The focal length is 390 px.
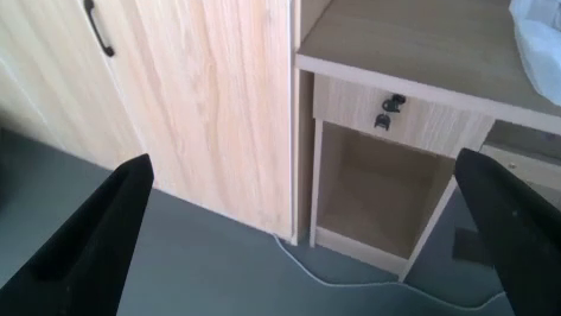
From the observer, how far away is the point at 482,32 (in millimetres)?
670

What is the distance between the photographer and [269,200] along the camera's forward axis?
3.199ft

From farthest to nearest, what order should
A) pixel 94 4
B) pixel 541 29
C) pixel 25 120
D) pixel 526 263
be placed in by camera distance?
pixel 25 120 > pixel 94 4 > pixel 541 29 > pixel 526 263

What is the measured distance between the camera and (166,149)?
995 mm

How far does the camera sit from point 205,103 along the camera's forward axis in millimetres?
810

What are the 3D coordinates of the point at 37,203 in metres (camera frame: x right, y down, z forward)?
(-0.805, 0.152, 1.257)

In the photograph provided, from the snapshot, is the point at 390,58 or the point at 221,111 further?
the point at 221,111

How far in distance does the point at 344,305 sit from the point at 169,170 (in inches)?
23.88

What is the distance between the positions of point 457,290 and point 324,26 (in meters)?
0.818

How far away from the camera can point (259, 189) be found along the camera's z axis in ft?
3.159

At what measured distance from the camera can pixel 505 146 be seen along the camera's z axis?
0.634m

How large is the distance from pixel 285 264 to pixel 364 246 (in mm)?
239

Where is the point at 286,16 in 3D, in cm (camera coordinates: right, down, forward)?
(0.8, -21.0, 59.9)

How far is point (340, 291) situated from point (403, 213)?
0.913 ft

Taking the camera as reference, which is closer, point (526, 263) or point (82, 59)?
point (526, 263)

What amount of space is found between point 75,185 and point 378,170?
39.54 inches

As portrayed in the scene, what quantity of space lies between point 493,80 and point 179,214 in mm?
954

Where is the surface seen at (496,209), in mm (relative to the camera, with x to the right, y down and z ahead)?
(60, 14, 110)

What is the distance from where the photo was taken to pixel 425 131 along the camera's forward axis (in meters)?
0.661

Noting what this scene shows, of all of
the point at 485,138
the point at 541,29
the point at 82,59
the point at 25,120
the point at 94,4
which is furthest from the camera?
the point at 25,120

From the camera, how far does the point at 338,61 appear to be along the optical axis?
62.2 cm

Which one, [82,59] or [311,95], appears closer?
[311,95]

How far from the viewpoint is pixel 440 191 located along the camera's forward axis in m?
0.836
